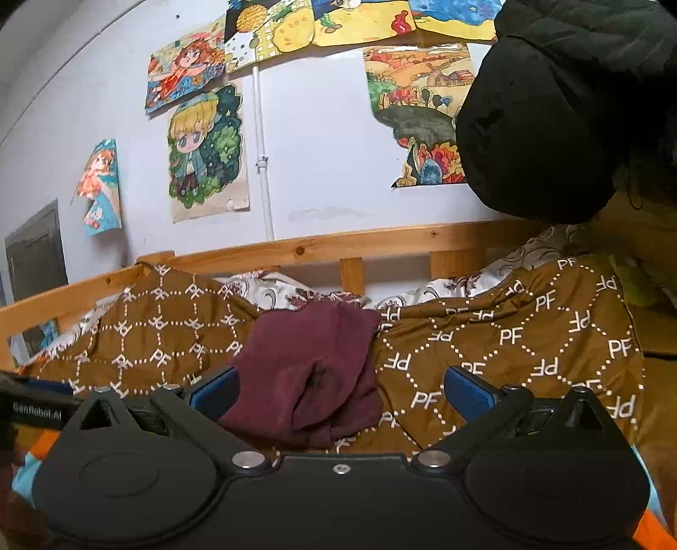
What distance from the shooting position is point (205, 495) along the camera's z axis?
1.56 inches

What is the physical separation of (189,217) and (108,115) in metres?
0.589

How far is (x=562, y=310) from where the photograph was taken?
0.335 meters

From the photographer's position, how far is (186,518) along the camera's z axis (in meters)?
0.034

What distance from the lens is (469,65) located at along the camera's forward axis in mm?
561

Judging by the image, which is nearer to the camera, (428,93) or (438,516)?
(438,516)

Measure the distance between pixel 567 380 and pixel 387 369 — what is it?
23.0 cm

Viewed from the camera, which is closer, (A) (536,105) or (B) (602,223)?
(A) (536,105)

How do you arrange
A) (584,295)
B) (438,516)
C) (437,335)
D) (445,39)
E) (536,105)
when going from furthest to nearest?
(445,39) > (437,335) > (584,295) > (536,105) > (438,516)

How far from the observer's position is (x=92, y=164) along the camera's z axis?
69.3cm

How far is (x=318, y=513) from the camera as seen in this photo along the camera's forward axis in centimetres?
3.9

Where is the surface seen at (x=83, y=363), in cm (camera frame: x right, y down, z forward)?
(-39.5, 11.0, 35.1)

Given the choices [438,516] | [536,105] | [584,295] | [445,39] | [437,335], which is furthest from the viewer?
[445,39]

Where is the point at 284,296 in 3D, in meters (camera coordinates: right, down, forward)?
(-0.121, 0.011, 0.652)

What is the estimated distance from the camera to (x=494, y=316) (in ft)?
1.345

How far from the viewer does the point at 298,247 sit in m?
0.675

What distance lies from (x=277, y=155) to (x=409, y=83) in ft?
1.174

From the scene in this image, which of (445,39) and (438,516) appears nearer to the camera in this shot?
(438,516)

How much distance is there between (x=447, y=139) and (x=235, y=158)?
1.686ft

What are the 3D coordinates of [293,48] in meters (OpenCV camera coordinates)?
(-0.124, -0.603, 0.607)

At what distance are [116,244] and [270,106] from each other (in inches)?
26.43

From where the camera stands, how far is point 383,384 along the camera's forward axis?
387mm

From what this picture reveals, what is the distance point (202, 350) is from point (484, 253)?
22.39 inches
